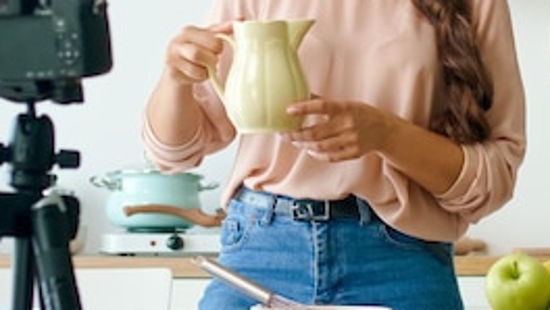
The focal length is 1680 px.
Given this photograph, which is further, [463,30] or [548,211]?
[548,211]

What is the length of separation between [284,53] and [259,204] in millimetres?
417

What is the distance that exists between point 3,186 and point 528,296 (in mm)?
2409

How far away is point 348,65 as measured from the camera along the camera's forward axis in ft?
6.67

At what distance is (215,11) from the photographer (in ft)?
6.96

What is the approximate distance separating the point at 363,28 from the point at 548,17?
192 centimetres

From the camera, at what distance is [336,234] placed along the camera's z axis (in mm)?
1969

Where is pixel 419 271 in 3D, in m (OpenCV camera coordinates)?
(0.17, 0.14, 1.99)

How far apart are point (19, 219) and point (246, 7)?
3.52 feet

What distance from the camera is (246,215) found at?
2.03 m

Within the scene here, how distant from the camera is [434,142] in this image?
1893 millimetres

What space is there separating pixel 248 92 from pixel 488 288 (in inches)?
12.1

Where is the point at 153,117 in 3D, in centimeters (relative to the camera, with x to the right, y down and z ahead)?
(-14, -4, 198)

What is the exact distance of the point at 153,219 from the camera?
3.60 meters

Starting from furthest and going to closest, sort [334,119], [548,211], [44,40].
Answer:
[548,211]
[334,119]
[44,40]

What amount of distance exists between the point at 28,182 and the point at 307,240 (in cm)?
93

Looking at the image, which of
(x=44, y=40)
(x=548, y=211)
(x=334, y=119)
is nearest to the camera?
(x=44, y=40)

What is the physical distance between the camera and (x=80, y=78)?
1060mm

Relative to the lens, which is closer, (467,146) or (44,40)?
(44,40)

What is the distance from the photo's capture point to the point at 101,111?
154 inches

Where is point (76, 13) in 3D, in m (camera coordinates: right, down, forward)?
(-0.12, -0.09, 1.05)

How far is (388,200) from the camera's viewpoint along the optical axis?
198 cm
